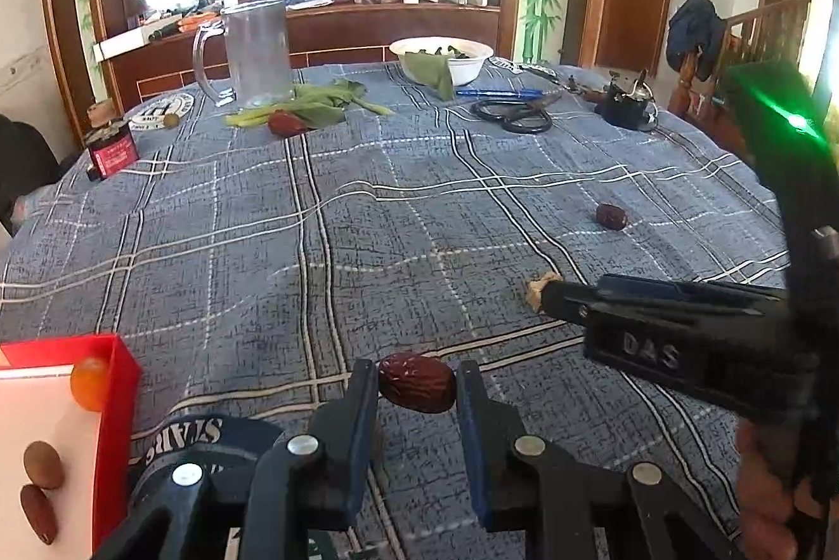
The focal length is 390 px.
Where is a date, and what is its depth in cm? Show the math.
Position in the image: (418, 392)
Edges: (410, 409), (422, 355)
Apparent size = √((422 − 410)² + (409 − 355)²) = 55 px
Real size ≈ 1.8 cm
Distance = focal length × real size ÷ apparent size = 390 × 1.8 ÷ 55 = 12.8 cm
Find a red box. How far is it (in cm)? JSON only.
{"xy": [123, 381], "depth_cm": 14.8}
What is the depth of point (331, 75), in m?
0.530
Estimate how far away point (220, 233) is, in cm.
25.8
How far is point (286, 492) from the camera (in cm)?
6.1
